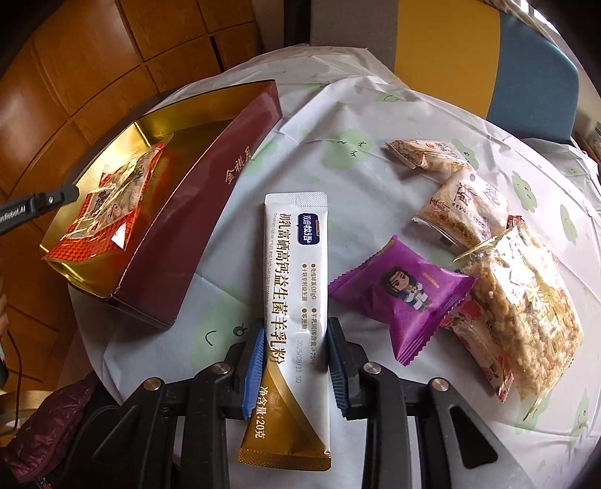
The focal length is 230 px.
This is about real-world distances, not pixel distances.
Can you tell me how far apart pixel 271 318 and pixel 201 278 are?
0.219 feet

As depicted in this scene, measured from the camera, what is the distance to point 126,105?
23.16 inches

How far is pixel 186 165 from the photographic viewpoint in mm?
230

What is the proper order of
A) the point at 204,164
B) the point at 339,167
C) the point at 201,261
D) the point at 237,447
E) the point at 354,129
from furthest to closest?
the point at 354,129 → the point at 339,167 → the point at 201,261 → the point at 204,164 → the point at 237,447

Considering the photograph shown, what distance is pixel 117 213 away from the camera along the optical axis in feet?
0.607

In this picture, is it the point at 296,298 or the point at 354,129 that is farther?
the point at 354,129

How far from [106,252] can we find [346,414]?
21.7 centimetres

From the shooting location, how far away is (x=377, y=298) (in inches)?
4.12

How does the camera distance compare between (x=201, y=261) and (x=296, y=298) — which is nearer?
(x=296, y=298)

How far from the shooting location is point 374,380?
0.226ft

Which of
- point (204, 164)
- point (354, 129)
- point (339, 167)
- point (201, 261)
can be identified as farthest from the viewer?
point (354, 129)

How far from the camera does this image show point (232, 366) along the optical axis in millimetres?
79

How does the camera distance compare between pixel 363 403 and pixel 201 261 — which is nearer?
pixel 363 403

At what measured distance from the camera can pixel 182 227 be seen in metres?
0.132

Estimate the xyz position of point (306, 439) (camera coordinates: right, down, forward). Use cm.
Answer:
(0.5, 7.9, 8.2)

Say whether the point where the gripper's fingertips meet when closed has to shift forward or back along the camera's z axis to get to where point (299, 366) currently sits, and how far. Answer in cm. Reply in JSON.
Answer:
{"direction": "back", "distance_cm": 2.6}

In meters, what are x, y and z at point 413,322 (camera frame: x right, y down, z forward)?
(0.054, 0.027, 0.093)

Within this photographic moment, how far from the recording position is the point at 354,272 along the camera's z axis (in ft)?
0.413

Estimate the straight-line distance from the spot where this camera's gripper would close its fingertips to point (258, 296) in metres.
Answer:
0.029

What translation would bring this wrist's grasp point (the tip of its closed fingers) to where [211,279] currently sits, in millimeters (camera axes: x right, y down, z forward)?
(-58, -25, 19)

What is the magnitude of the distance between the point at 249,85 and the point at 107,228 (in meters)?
0.230

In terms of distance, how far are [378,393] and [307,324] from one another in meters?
0.054

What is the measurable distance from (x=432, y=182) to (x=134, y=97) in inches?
43.05

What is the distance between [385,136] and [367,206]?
10.6 centimetres

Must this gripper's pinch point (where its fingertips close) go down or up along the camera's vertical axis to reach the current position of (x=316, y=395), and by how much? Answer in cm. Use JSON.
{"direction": "down", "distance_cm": 2.6}

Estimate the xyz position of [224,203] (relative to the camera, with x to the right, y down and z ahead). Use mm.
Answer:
(-56, -47, 175)

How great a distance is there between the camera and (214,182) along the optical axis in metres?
0.153
